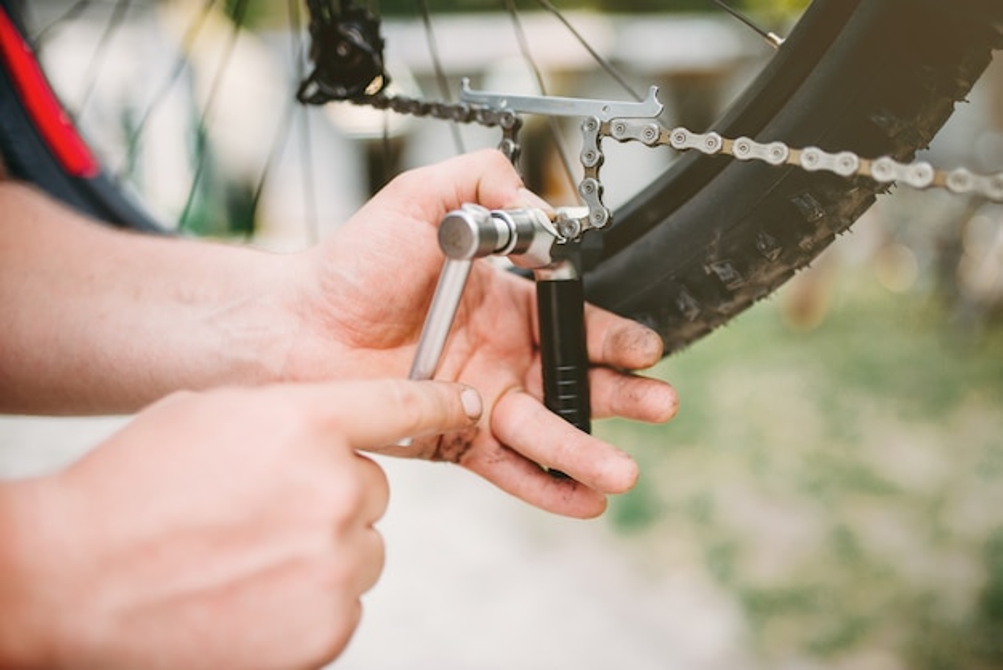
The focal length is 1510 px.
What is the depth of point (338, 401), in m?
0.484
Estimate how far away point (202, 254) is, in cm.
68.3
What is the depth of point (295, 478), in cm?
47.7
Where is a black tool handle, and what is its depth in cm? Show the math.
Position in the image: (564, 350)
Edges: (556, 279), (574, 425)
Apparent size = √((574 − 556)² + (425 − 279)²) = 147 px
Physical size ≈ 5.7 cm
Distance from the camera = focal length × physical size ÷ apparent size = 1510 × 5.7 ÷ 147 = 58.6 cm
